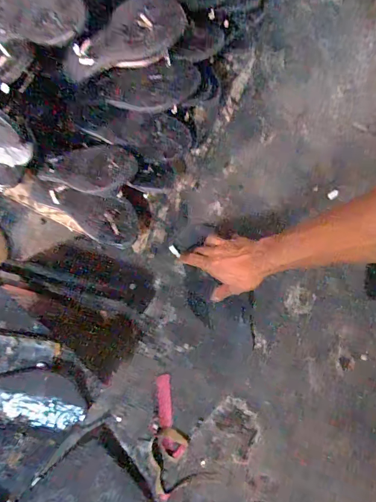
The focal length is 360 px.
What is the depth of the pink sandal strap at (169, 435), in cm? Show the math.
Edge pixels: (167, 373), (164, 501)
Actual size ≈ 23.1 cm
Apparent size = √((167 - 164)² + (501 - 373)²) = 128 px
Depth = focal length · actual size / apparent size = 360 · 23.1 / 128 = 65.0 cm
